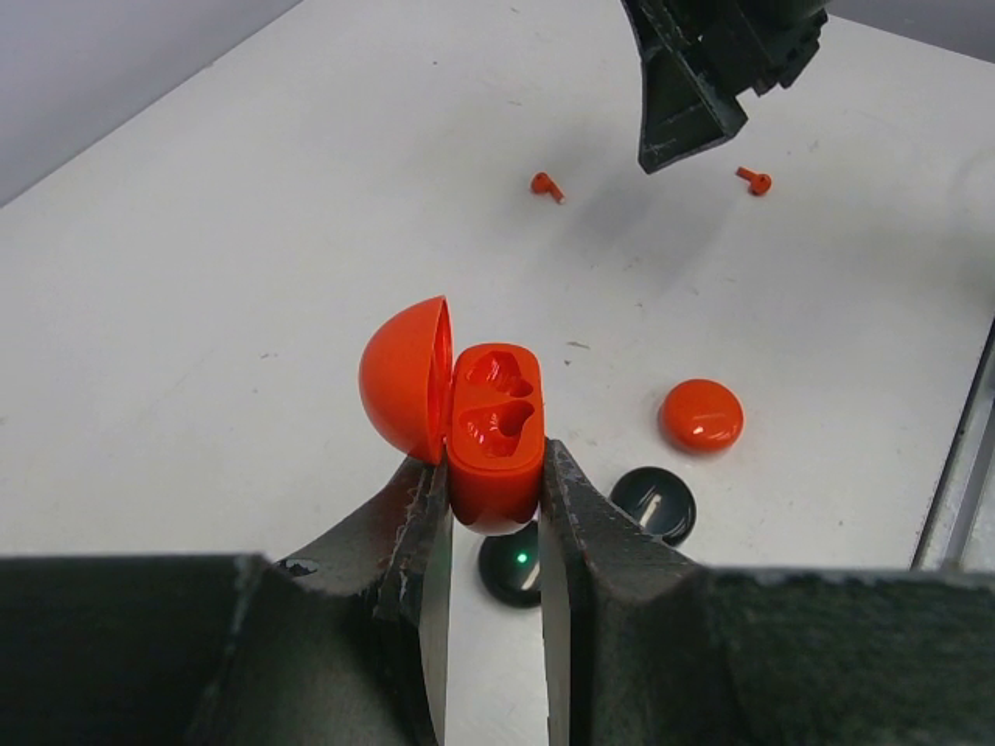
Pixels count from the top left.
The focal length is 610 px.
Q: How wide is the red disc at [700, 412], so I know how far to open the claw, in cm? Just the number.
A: 4.6
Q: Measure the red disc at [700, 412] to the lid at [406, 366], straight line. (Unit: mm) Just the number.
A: 288
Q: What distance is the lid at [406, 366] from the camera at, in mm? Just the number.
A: 120
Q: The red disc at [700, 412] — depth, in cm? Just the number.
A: 37.0
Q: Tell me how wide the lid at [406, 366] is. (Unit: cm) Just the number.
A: 2.0
